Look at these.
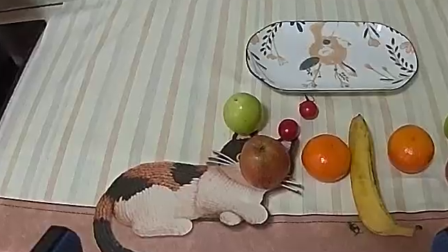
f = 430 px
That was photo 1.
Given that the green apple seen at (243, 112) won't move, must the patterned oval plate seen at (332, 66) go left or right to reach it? left
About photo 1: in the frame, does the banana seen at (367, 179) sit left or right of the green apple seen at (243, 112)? right
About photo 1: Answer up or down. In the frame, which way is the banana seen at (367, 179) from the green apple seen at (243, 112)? down
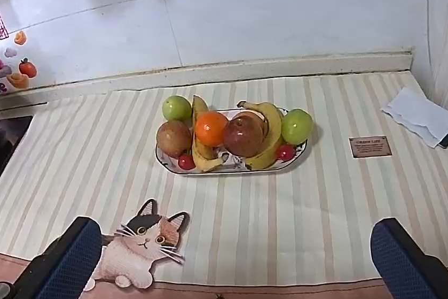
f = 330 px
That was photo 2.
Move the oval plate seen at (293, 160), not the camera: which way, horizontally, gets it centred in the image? left
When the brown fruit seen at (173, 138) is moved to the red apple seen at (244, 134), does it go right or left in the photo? right
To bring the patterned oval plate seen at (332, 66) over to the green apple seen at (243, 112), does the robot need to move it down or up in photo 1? down
